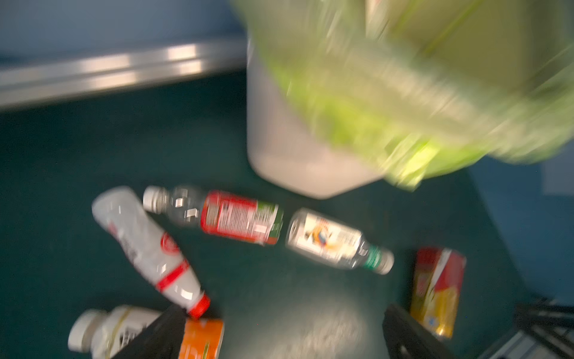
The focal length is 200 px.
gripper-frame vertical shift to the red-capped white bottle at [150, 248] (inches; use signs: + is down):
4.1
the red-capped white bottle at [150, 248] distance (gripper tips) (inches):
10.4
